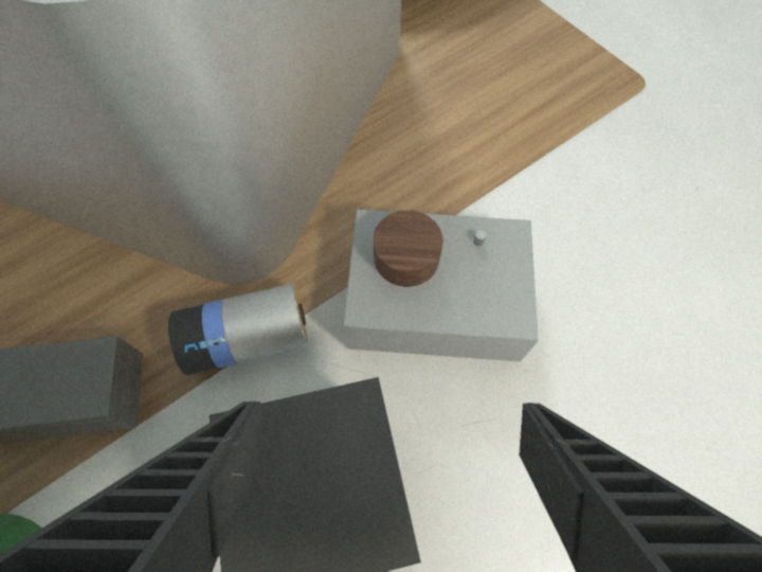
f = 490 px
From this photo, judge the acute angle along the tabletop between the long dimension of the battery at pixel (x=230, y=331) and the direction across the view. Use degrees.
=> Approximately 14°
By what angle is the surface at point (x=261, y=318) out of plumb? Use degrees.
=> Approximately 76°
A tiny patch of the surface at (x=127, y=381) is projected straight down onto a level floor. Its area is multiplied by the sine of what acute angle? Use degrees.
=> Approximately 0°
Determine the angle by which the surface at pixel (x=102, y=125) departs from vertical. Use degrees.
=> Approximately 0°
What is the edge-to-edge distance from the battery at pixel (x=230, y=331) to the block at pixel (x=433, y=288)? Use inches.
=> Approximately 0.8 inches
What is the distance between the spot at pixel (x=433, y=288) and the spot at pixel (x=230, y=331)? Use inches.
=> Approximately 3.9 inches
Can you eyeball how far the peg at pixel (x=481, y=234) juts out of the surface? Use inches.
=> Approximately 0.3 inches
